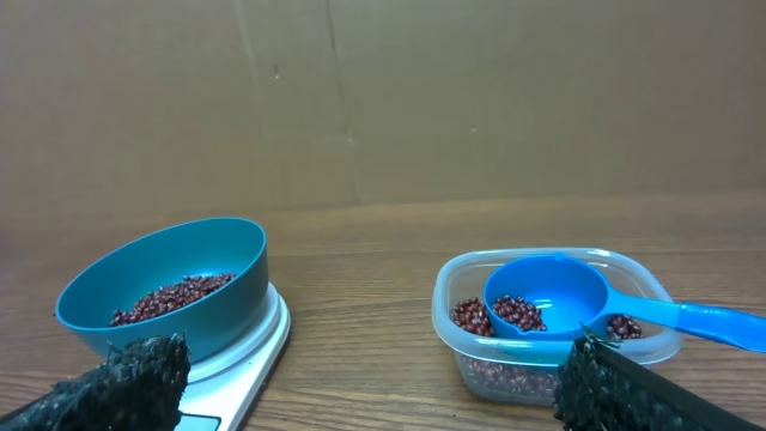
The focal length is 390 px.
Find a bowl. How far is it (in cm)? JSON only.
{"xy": [211, 246], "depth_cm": 41.2}
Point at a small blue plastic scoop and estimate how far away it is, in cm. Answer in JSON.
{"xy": [557, 281], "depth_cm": 31.8}
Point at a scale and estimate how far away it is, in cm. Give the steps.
Pixel: (228, 377)
Opposite edges: (217, 353), (265, 383)
Apparent span = √((265 - 217)² + (383 - 353)²) = 57 px
Real span ≈ 4.6 cm
Distance = focal length · real span / apparent span = 390 · 4.6 / 57 = 31.5 cm
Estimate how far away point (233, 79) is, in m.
0.614
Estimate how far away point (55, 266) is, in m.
0.599
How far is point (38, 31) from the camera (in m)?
0.637
